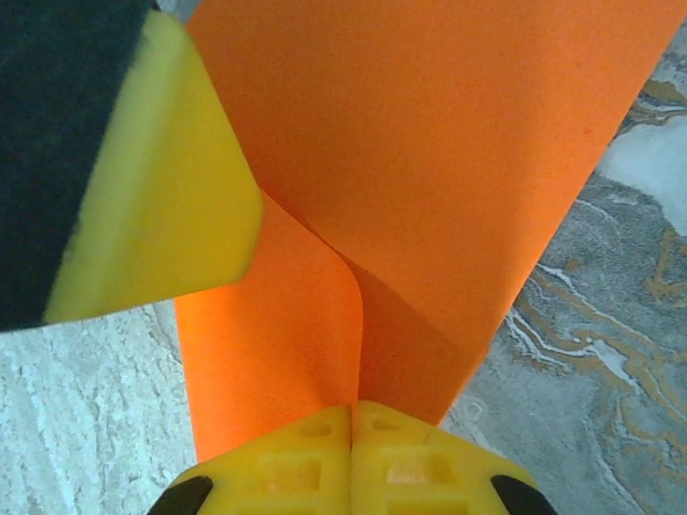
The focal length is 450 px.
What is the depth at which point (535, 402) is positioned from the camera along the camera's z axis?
8.7 cm

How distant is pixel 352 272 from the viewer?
0.097 meters

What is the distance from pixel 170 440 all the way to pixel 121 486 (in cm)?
1.9

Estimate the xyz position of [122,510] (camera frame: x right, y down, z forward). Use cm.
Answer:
(-5.5, 6.3, 11.2)

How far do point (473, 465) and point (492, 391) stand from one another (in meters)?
0.026

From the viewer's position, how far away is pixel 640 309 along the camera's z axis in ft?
0.272

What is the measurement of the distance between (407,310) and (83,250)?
0.063m

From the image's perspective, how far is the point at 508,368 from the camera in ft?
0.291

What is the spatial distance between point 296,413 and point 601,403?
6.1cm

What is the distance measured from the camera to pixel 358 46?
0.098m

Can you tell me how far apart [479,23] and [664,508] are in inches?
3.84

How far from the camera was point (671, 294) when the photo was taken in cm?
8.1

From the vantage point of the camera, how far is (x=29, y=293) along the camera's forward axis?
0.042 meters

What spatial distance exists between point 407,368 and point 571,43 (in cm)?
7.1

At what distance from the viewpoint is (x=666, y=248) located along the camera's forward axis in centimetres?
8.2

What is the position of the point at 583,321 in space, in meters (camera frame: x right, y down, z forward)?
(0.046, 0.012, 0.085)

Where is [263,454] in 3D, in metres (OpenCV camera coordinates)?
(-0.013, 0.031, 0.071)

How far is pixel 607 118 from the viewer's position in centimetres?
8.4

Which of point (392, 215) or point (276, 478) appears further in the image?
point (392, 215)

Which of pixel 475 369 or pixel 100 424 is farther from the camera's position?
pixel 100 424

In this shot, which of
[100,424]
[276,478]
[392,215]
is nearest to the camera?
[276,478]

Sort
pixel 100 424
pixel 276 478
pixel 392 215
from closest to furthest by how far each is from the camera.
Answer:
pixel 276 478
pixel 392 215
pixel 100 424

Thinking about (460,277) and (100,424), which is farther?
(100,424)
